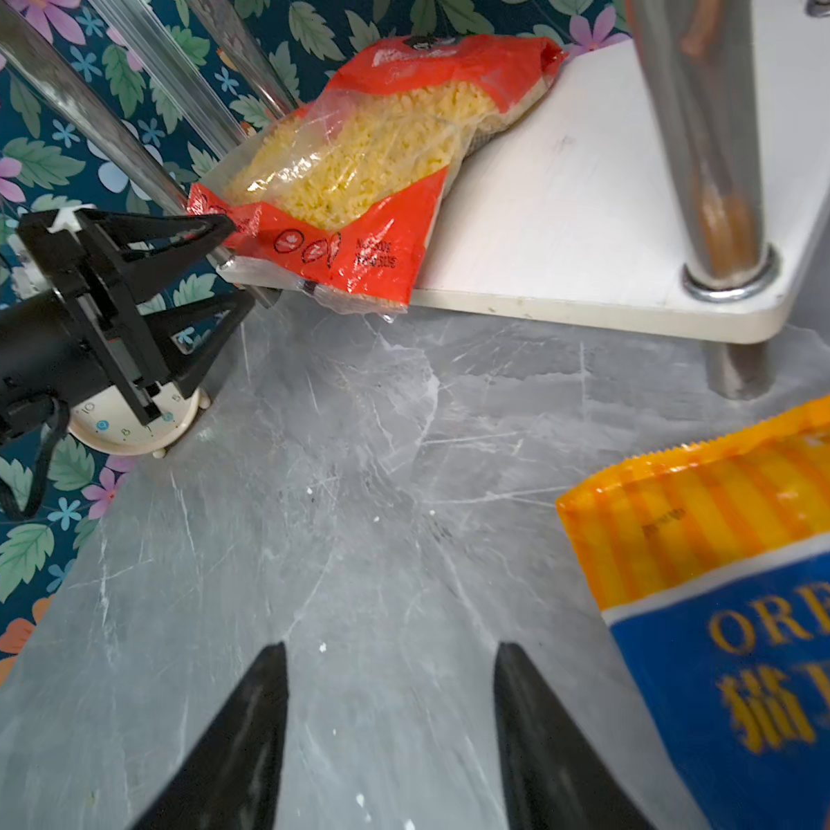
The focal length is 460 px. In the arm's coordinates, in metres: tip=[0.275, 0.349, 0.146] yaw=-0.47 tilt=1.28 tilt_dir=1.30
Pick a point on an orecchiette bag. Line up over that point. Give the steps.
Orecchiette bag: pixel (813, 575)
Spot straight below the gripper: (578, 753)
Gap right in the image ≈ 0.089 m
Gap up in the image ≈ 0.026 m
Image right, in the arm's axes = (cos(yaw), sin(yaw)) = (cos(-0.47), sin(-0.47)) = (0.892, -0.453)
Image up, in the arm's axes = (-sin(yaw), cos(yaw)) = (0.453, 0.892)
Move = gap right × image right + gap up × image up = 0.089 × (0.892, -0.453) + 0.026 × (0.453, 0.892) = (0.091, -0.017) m
Target = tip + move = (0.275, 0.349) + (0.091, -0.017) = (0.366, 0.332) m
Length of the move = √(0.091² + (-0.017)²) = 0.093 m
Already lined up (within 0.02 m)? 0.093 ≥ 0.02, so no
